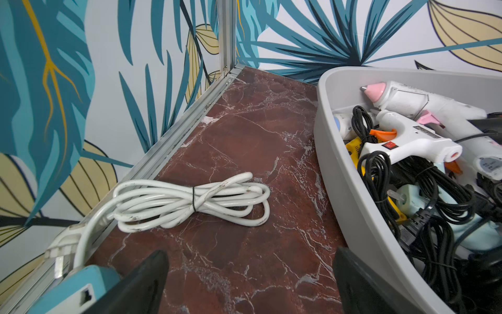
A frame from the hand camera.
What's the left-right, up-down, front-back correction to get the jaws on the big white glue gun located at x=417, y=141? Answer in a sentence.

The fingertips need to go 19.3cm right, 1.1cm up and 12.6cm forward.

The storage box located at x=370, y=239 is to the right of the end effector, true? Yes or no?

yes

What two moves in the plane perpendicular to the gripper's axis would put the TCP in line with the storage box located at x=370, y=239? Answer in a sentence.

Aligning the claw with the storage box located at x=370, y=239 in the gripper's frame takes 10.1cm right and 3.7cm down.

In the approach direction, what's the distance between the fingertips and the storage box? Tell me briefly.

Around 4.0cm to go.

